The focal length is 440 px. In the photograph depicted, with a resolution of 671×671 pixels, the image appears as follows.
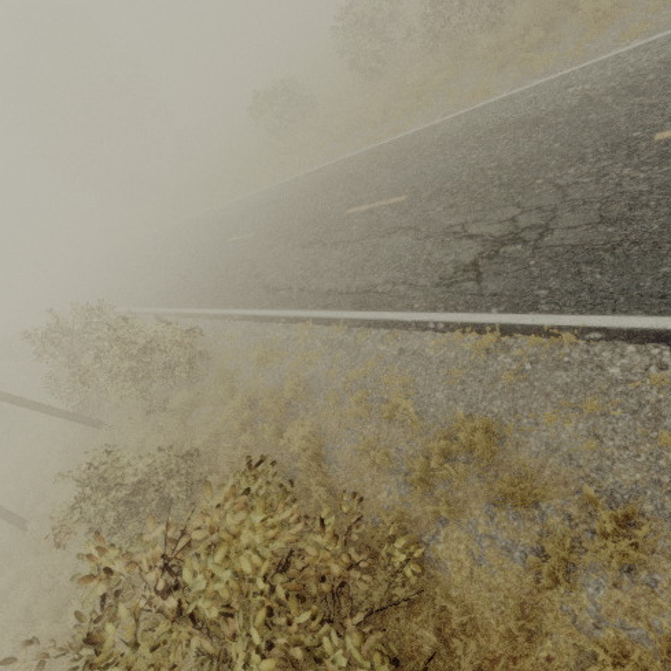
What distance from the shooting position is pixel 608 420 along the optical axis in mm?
5539

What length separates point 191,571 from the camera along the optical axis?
395 centimetres

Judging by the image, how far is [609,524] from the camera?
15.1 ft

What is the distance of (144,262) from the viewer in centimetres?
2598

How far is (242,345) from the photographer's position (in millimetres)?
12427

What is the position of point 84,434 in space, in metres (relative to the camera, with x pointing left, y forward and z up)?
(8.92, 15.39, -3.45)

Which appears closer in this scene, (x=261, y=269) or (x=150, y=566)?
(x=150, y=566)

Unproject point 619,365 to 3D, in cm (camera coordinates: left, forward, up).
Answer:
(-357, 581, -35)

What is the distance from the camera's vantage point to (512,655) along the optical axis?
4975 millimetres

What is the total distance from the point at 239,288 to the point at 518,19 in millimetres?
12204

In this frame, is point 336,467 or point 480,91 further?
point 480,91

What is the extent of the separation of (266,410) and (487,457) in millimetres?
4722

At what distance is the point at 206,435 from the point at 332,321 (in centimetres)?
386

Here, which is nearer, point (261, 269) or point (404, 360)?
point (404, 360)

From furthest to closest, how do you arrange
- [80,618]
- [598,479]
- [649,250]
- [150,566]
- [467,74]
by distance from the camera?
1. [467,74]
2. [649,250]
3. [598,479]
4. [80,618]
5. [150,566]

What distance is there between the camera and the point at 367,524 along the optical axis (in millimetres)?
6791

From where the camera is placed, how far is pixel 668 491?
4.82 meters

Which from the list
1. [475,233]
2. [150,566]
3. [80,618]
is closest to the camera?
[150,566]

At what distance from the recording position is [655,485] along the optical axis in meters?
4.92

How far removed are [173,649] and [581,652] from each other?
376cm
